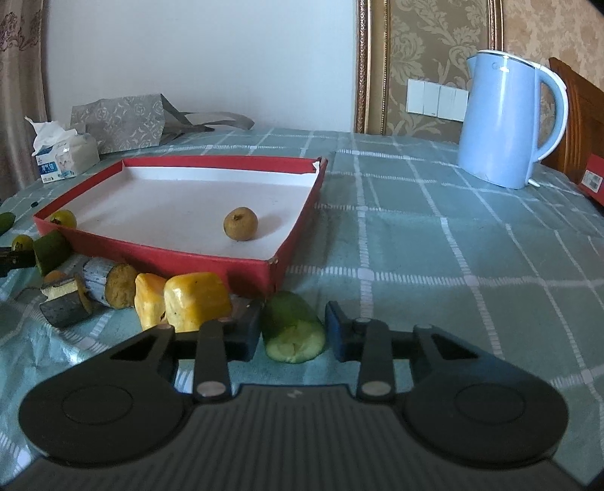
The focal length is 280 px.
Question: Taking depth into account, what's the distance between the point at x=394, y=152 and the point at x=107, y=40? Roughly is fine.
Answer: approximately 40 inches

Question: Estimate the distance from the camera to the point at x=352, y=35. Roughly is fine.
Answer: approximately 24 inches

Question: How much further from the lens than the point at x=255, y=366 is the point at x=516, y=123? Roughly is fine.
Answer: approximately 7 inches

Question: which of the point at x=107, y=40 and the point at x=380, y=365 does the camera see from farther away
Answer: the point at x=107, y=40

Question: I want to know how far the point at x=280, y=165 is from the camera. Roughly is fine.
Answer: approximately 13 inches

